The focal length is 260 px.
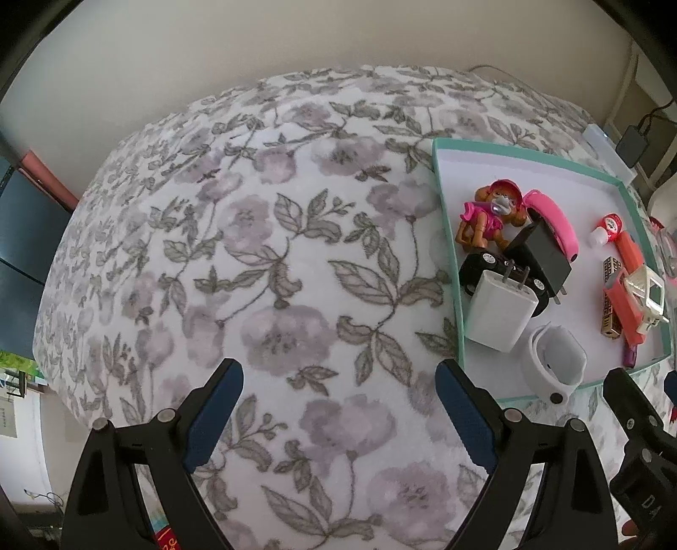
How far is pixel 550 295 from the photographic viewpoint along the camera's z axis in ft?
0.478

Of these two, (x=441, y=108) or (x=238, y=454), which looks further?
(x=441, y=108)

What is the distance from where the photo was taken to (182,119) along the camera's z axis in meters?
0.398

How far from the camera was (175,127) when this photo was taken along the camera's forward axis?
389mm

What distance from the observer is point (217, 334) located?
209 mm

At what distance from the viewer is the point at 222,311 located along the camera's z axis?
216mm

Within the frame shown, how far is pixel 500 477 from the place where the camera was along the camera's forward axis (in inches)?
1.68

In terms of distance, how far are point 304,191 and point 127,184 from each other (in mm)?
413

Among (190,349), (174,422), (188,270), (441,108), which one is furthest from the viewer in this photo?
(441,108)

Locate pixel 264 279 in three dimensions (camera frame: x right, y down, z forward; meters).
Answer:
(-0.063, -0.010, 0.220)

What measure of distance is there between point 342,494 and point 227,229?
263mm

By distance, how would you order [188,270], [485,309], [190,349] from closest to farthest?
[485,309]
[190,349]
[188,270]

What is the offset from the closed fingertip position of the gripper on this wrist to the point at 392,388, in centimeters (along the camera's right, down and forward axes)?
(3.9, 3.4, 4.2)

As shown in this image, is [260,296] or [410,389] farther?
[260,296]

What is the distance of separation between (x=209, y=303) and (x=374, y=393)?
6.48 inches

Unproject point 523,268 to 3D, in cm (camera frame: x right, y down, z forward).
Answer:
(13.4, -1.6, 15.3)

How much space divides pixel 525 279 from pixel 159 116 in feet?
2.759

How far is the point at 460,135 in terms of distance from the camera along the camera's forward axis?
0.242m

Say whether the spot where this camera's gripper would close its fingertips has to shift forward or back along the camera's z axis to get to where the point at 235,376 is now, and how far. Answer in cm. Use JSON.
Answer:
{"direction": "back", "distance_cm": 3.0}

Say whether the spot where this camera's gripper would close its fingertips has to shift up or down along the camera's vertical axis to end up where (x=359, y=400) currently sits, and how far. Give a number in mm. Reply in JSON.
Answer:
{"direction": "down", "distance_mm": 43}

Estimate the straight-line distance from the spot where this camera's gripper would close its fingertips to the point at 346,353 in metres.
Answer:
0.058

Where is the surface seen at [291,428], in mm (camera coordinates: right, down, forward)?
(-34, 103, 173)

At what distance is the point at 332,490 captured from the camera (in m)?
0.151

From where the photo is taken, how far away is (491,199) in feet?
0.580

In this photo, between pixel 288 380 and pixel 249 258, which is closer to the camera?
pixel 288 380

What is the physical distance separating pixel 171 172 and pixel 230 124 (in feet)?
0.405

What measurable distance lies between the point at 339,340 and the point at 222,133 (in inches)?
14.45
